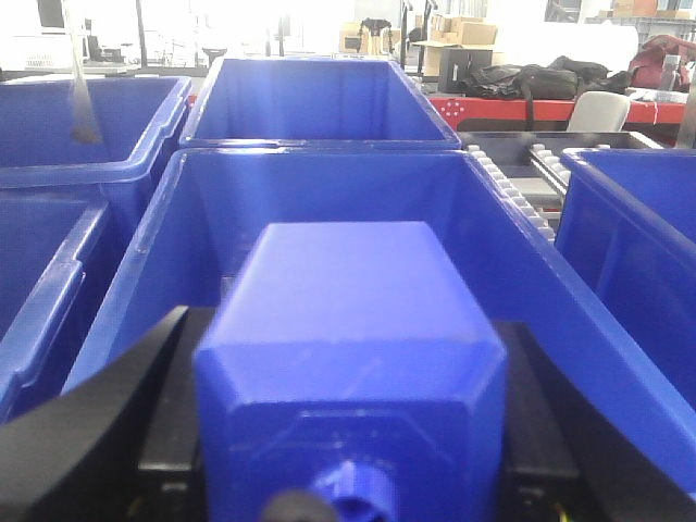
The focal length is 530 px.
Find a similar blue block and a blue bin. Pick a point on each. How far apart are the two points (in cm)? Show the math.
Similar blue block: pixel (59, 252), depth ≈ 41.9 cm
Blue bin: pixel (266, 102), depth ≈ 105.2 cm
Offset in the image plane ≈ 28.7 cm
Depth offset = 105.2 - 41.9 = 63.3 cm
Total distance = √(offset in the image plane² + depth offset²) = √(28.7² + 63.3²) = 69.5 cm
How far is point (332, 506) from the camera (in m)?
0.07
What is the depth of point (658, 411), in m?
0.31
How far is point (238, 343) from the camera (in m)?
0.07
